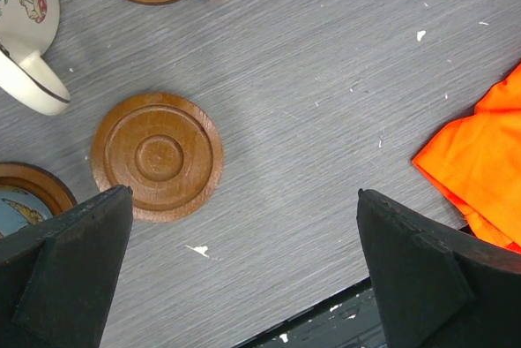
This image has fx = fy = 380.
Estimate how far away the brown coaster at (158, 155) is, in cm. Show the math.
Real size: about 10.8 cm
Edge pixels: (107, 115), (209, 196)
Size in the image = sqrt((209 - 107)^2 + (196 - 115)^2) = 130 px
Distance = focal length * real size / size in the image = 380 * 10.8 / 130 = 31.6 cm
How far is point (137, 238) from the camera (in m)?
0.33
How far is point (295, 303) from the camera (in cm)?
36.1
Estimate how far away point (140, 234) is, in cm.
33.3
